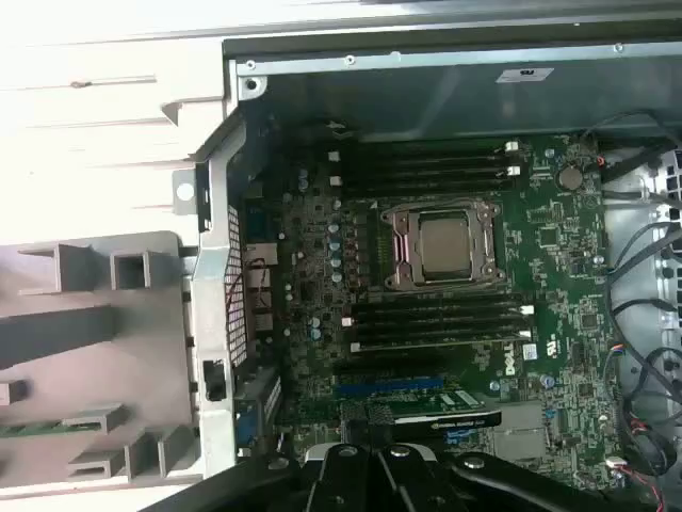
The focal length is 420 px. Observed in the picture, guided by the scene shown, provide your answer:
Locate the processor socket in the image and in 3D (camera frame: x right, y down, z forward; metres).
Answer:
(443, 246), at (0.087, -0.013, 0.353)

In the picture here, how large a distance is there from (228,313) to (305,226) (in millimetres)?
160

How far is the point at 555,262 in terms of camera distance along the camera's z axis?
362mm

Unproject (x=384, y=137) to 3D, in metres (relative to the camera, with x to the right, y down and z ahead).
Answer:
(0.038, -0.106, 0.358)

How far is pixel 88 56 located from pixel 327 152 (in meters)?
0.237

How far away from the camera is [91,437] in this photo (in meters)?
0.358

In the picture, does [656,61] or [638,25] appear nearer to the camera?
[638,25]

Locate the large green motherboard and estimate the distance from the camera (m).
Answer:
(554,256), 0.362 m

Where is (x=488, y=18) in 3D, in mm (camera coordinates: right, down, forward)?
(137, -223, 383)

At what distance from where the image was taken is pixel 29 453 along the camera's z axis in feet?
1.168

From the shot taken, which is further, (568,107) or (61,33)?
(61,33)

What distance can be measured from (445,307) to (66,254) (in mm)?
312

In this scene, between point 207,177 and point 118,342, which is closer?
point 207,177

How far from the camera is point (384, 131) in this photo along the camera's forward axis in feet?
1.143

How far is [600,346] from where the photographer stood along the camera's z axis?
0.360 meters

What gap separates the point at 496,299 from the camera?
14.00 inches

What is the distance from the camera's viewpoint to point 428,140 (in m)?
0.360

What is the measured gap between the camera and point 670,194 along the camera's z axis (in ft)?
1.207

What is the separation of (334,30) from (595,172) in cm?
26.4
